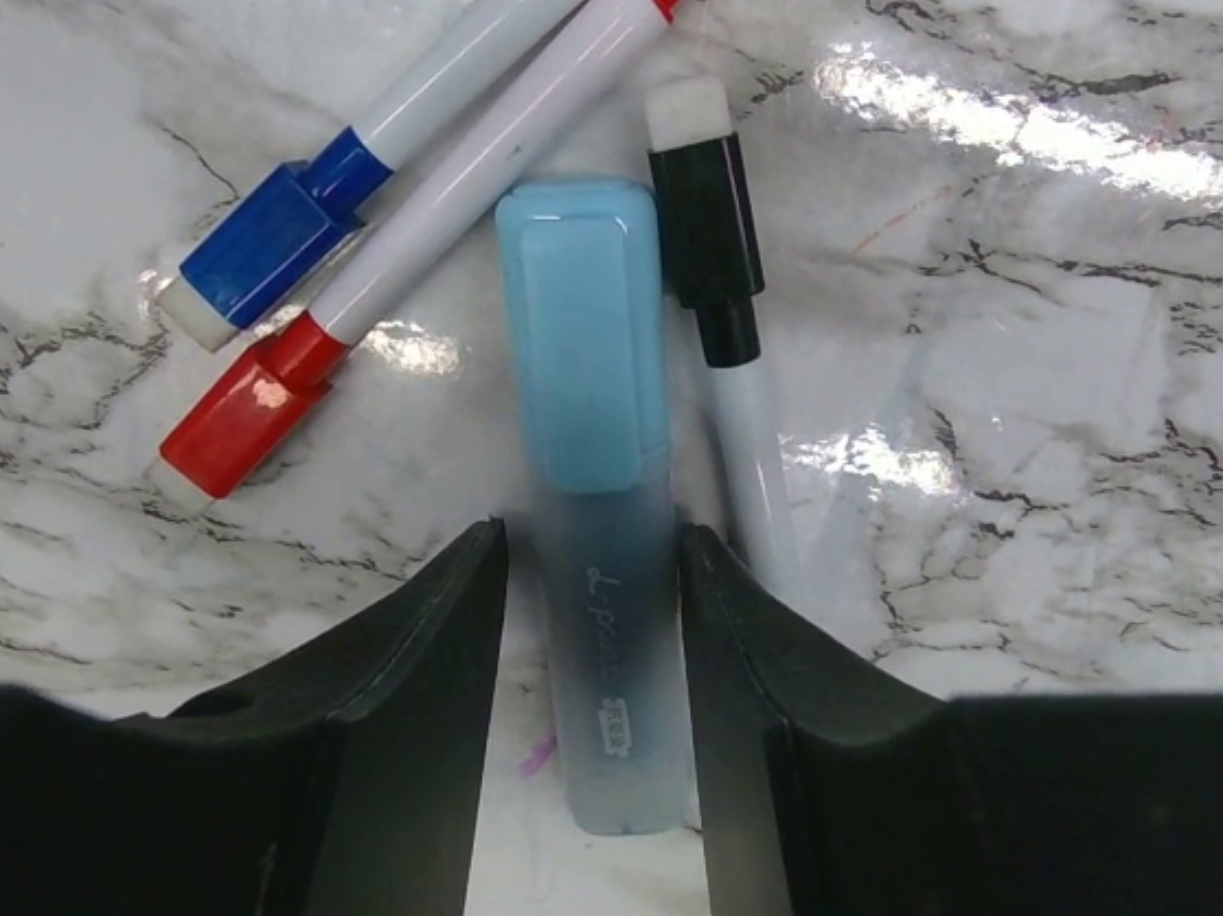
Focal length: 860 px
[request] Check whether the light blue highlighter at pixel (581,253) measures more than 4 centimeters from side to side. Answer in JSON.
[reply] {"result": false}
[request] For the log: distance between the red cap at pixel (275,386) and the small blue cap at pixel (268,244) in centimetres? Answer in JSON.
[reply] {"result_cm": 2.2}
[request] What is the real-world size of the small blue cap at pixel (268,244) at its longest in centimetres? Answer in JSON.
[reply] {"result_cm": 3.2}
